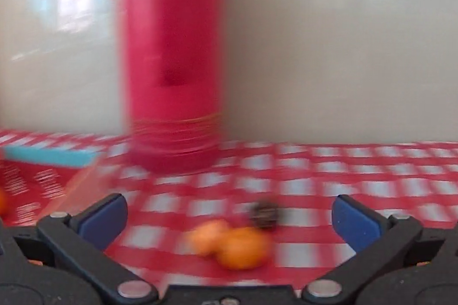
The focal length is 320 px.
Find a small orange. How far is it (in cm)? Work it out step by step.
Pixel: (244, 247)
Opposite edges: (218, 248), (270, 248)
Size in pixels = 270 - 218 = 52 px
True size ~ 4.4 cm
Distance = focal length * true size / size in pixels = 320 * 4.4 / 52 = 27.1 cm
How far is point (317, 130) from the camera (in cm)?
54.6
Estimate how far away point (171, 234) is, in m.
0.307
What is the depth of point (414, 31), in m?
0.476
